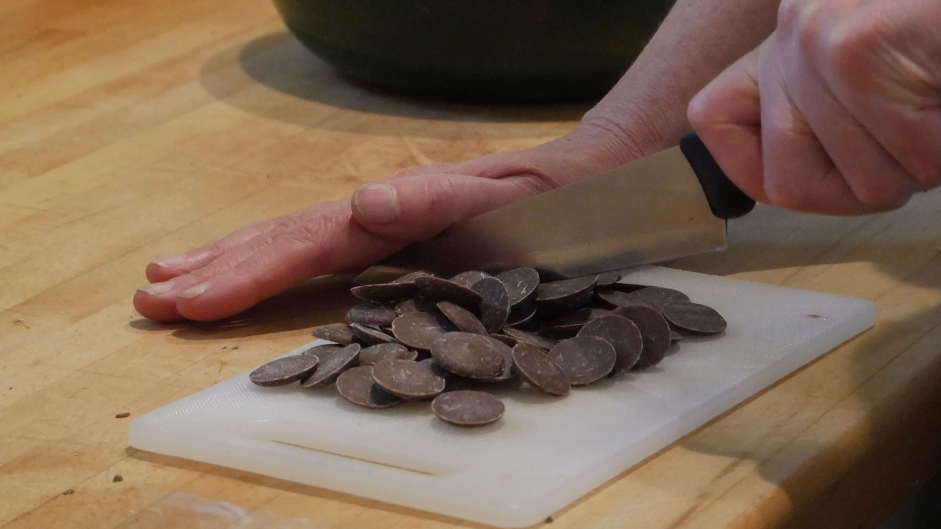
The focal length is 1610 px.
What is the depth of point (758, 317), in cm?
62.0
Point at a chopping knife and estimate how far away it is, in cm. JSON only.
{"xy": [618, 215], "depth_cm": 63.7}
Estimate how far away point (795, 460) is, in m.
0.53
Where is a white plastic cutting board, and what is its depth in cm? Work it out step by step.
Position in the image: (530, 425)
Edges: (135, 446), (872, 320)
Apparent size = sqrt((872 - 135)^2 + (446 - 320)^2) = 748 px
Physical size: about 25.8 cm
Depth = focal length * physical size / apparent size = 1610 * 25.8 / 748 = 55.5 cm
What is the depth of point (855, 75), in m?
0.48
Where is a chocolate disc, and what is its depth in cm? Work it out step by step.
Position in the image: (468, 408)
Edges: (431, 406), (506, 410)
Apparent size = sqrt((506 - 431)^2 + (410 - 406)^2) = 75 px
Physical size: about 2.6 cm
Depth = focal length * physical size / apparent size = 1610 * 2.6 / 75 = 55.8 cm
